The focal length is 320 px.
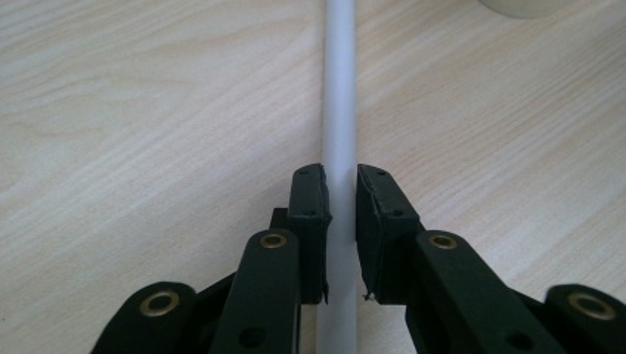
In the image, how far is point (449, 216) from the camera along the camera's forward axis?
11.8cm

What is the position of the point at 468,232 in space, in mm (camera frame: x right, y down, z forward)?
(56, 20, 116)

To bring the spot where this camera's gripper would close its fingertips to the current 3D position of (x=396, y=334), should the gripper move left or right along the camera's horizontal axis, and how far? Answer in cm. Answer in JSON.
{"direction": "right", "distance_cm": 1.8}

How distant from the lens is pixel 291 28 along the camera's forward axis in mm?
140

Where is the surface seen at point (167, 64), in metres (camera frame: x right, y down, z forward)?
(-0.060, -0.047, 0.132)

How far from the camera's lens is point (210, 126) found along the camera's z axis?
124mm

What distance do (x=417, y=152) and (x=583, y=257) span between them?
70 mm

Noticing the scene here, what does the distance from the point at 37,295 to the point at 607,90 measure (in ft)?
0.763

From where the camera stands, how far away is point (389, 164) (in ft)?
0.403

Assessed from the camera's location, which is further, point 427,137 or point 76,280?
point 427,137

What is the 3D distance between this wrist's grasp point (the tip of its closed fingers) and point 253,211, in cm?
3.1

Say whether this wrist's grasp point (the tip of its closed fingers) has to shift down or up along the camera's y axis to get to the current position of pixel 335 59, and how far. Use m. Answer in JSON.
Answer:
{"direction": "up", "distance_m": 0.049}

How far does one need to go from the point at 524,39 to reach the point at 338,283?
14.1cm

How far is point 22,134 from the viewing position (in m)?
0.119

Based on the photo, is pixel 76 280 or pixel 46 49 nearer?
pixel 76 280

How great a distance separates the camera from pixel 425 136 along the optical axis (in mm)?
127

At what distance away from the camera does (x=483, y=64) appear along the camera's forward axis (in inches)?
5.50

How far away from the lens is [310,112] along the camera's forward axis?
12.7 cm

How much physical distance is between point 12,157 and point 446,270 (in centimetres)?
14.8

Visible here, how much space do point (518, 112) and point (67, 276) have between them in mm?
179

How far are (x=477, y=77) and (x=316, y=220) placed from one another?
107 mm

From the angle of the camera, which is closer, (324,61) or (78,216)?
(78,216)

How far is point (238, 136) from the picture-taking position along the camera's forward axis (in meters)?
0.123

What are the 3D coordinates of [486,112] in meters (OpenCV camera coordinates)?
(0.072, -0.027, 0.132)

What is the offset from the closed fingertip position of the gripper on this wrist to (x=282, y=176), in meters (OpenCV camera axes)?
(-0.021, -0.008, 0.005)
